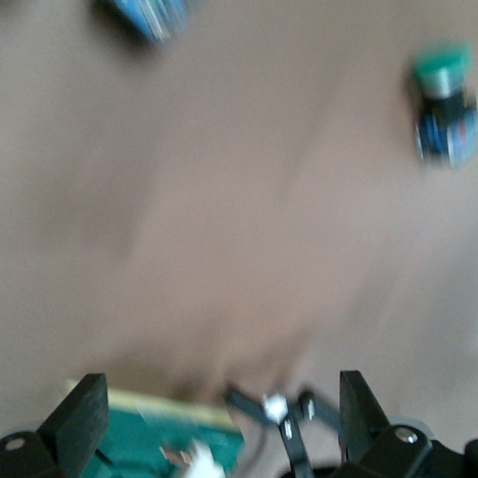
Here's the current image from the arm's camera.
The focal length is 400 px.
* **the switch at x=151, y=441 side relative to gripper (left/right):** left
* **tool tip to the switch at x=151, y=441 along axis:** 4.4 cm
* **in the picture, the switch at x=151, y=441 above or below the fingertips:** below
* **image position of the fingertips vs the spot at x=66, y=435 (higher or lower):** higher
